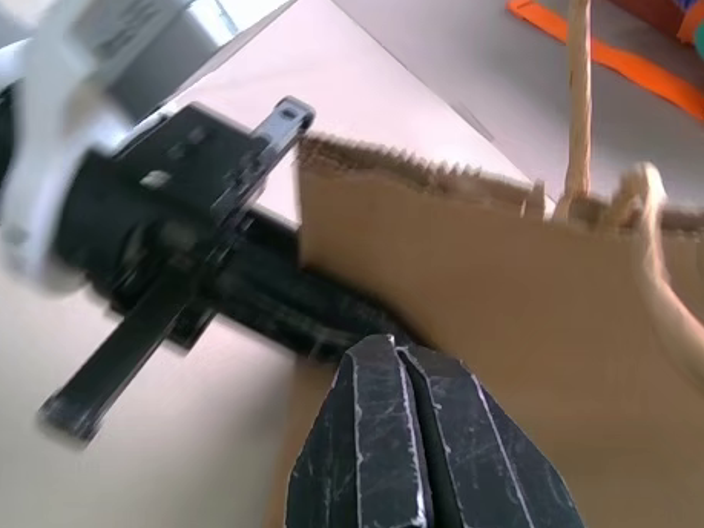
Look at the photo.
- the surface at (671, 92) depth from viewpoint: 0.399 m.
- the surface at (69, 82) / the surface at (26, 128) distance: 0.020 m.
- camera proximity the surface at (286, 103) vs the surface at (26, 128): The surface at (26, 128).
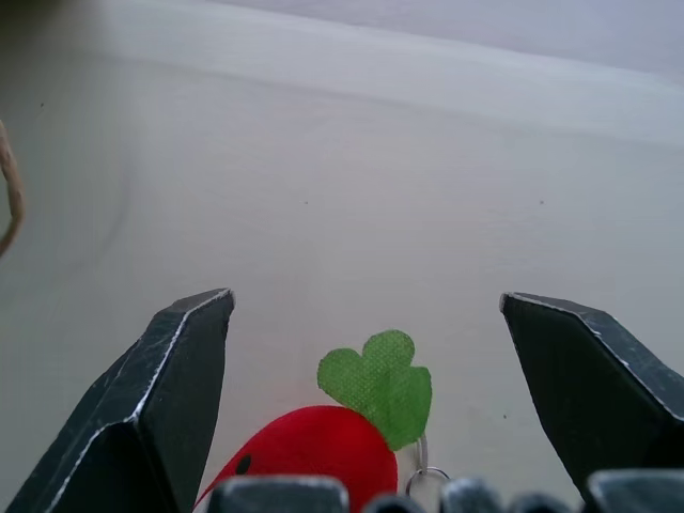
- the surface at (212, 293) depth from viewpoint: 0.094 m.
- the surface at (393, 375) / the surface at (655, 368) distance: 0.079 m.
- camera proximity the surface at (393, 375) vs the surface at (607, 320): The surface at (607, 320).
